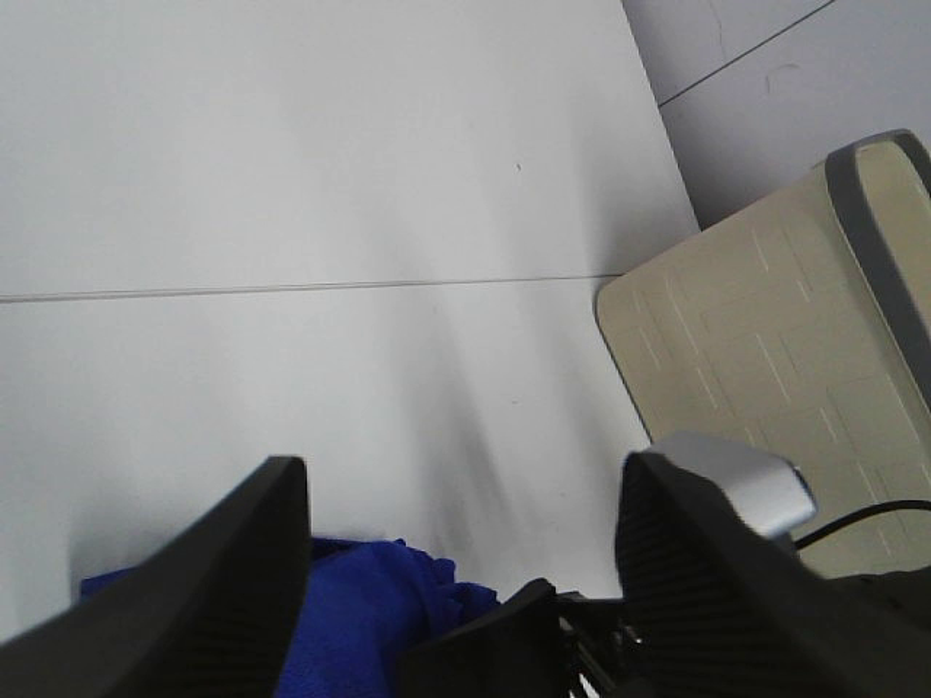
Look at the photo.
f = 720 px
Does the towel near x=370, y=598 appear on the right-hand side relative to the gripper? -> nope
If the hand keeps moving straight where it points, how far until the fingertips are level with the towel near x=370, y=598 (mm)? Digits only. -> 151
